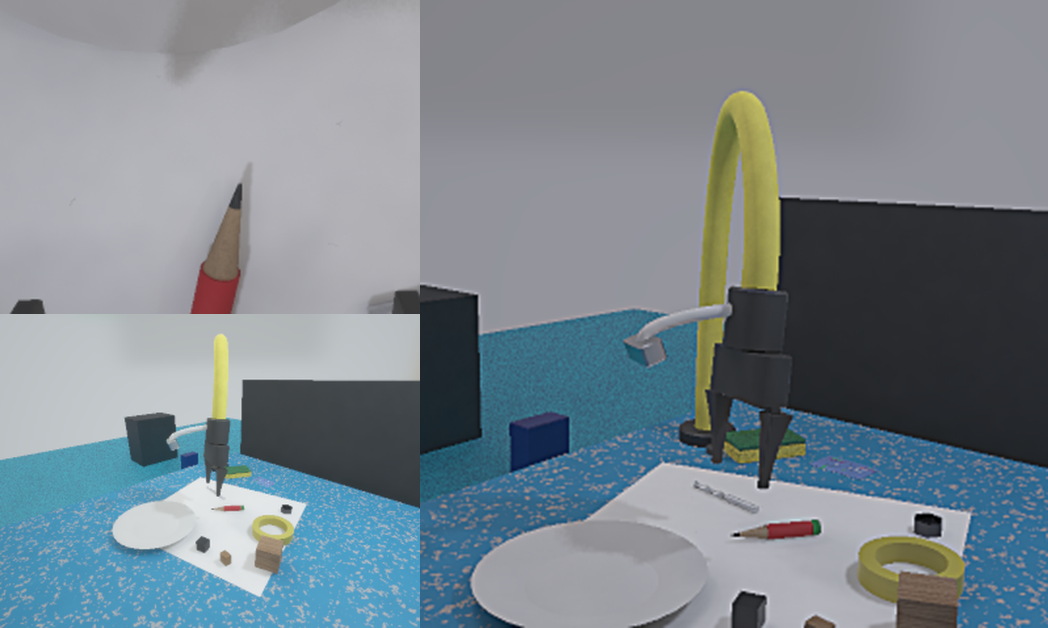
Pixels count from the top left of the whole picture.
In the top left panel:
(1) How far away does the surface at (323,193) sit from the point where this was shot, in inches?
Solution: 9.2
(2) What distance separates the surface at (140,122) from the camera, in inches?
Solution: 9.2
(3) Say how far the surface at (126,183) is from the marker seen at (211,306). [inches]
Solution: 2.5
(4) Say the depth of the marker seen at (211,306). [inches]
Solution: 9.5
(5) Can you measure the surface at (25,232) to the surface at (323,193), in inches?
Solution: 5.3
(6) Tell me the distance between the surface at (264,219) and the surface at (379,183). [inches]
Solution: 2.1
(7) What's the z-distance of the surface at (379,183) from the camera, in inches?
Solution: 9.0
